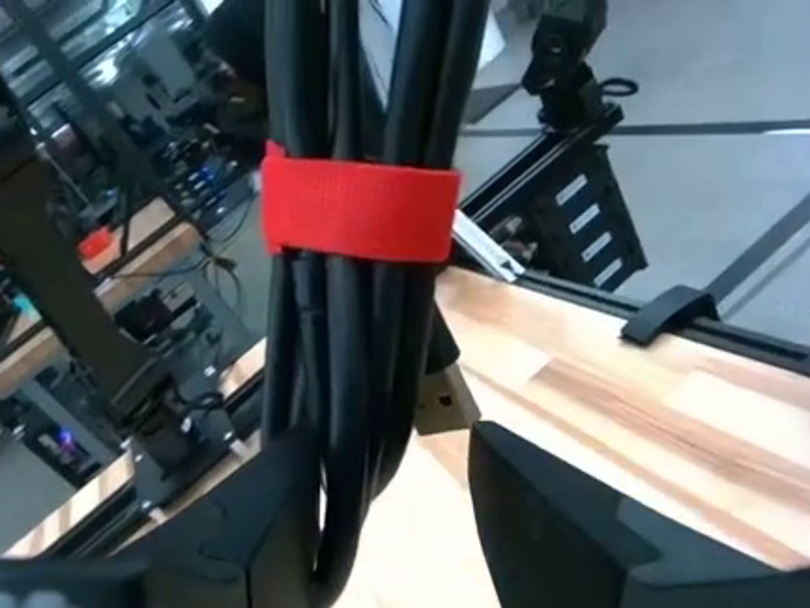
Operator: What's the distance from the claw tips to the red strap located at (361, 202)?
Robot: Around 4.7 centimetres, I'd say.
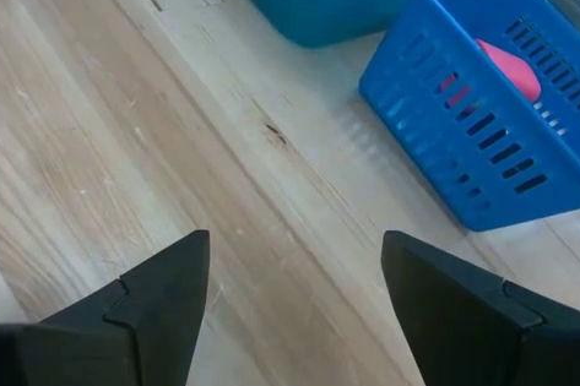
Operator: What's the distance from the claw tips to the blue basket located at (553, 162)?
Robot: Around 10.0 centimetres, I'd say.
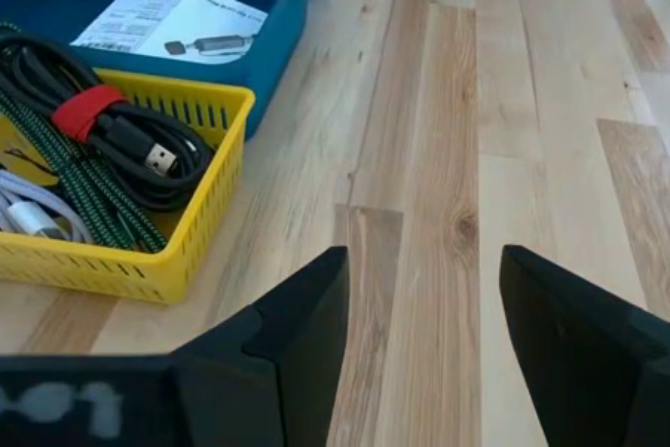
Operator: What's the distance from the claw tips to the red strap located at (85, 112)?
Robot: Around 19.7 centimetres, I'd say.
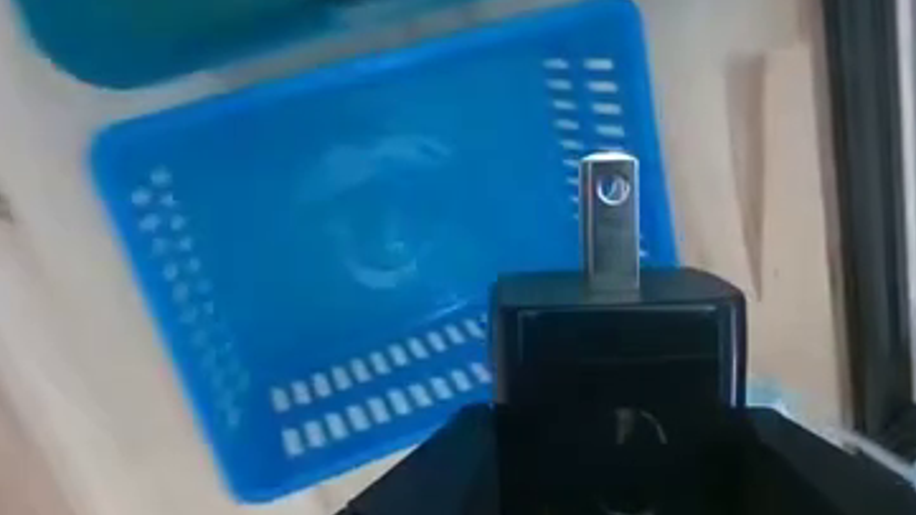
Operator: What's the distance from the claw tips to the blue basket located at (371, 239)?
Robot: Around 19.3 centimetres, I'd say.
